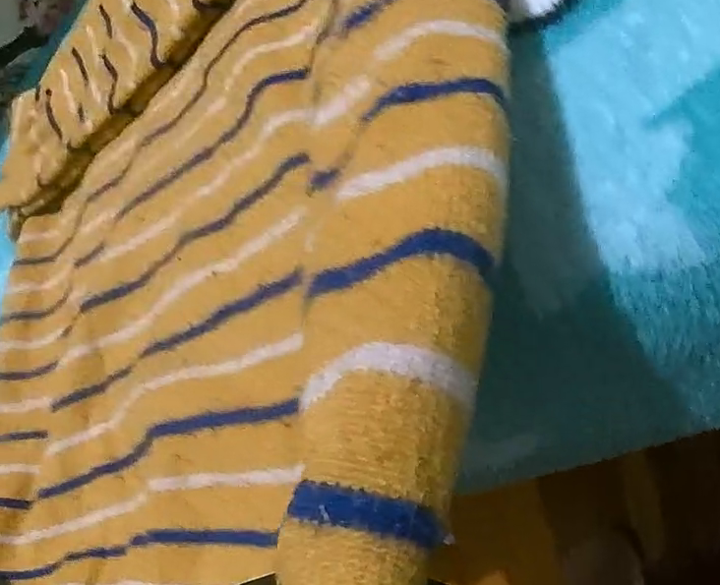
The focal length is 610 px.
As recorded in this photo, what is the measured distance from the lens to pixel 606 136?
0.424 ft

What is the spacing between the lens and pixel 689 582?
657 millimetres

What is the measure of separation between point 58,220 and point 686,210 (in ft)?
1.103

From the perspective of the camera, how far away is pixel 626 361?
134 millimetres

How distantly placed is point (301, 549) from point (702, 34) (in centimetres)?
13.8

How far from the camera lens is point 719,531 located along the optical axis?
25.68 inches

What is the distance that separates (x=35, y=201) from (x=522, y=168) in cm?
32.4

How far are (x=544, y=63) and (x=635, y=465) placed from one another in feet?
2.499

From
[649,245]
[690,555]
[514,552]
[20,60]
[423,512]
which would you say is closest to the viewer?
[423,512]

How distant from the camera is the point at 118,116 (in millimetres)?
312

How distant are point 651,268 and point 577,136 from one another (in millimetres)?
36

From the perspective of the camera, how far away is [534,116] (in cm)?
14.4

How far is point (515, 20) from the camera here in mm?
155

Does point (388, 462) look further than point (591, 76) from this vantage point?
No

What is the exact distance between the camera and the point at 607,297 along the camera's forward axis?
0.127 metres

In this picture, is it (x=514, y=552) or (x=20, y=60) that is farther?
(x=514, y=552)

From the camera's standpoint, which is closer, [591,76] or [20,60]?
[591,76]

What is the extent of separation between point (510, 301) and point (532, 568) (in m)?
0.818

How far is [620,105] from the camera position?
128 millimetres

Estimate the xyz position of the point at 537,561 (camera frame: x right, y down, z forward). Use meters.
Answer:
(0.271, 0.395, 0.811)

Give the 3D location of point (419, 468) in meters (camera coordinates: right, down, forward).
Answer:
(0.009, 0.026, 0.088)

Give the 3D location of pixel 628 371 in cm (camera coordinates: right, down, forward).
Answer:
(6.5, 1.7, 13.5)

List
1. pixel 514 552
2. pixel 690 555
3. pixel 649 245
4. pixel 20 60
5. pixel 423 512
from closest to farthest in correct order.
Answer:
1. pixel 423 512
2. pixel 649 245
3. pixel 20 60
4. pixel 690 555
5. pixel 514 552
